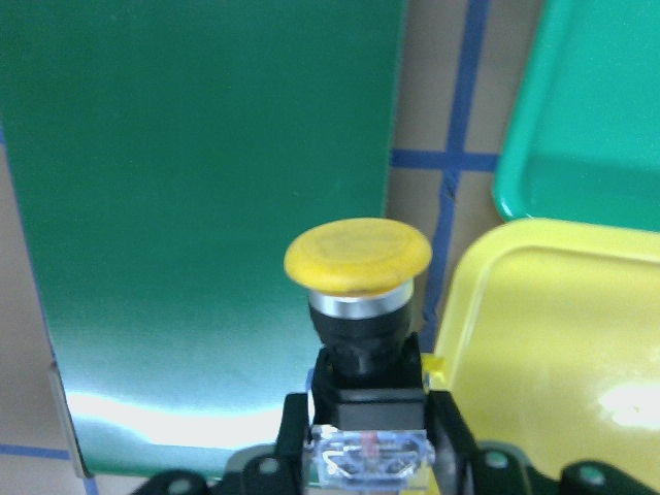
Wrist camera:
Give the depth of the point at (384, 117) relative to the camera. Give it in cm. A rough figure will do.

17 cm

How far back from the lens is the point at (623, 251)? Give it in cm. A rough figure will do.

23 cm

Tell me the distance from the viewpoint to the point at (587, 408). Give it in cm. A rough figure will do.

30 cm

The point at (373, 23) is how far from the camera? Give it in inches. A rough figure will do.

6 in

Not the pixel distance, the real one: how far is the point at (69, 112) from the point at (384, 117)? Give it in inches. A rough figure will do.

5 in

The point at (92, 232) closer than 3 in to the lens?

No

